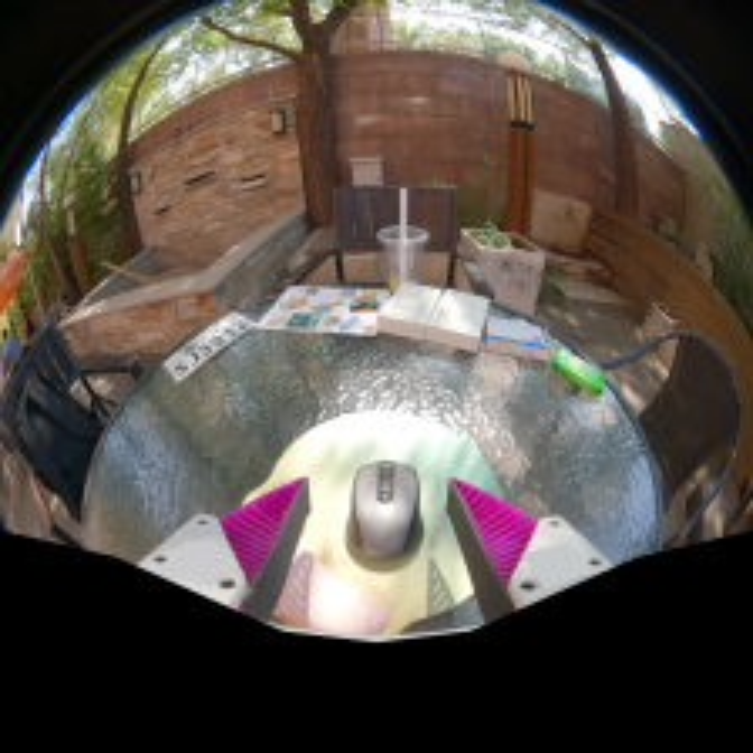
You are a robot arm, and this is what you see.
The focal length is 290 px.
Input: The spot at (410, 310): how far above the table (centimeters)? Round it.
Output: 3
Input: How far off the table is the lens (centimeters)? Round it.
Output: 26
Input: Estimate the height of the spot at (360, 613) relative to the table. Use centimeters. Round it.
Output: 2
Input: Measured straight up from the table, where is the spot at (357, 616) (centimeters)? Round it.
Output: 2
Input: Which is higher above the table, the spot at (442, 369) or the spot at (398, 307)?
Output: spot at (398, 307)
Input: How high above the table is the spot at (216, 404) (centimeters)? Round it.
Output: 0
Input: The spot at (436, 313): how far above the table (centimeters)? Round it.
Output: 3
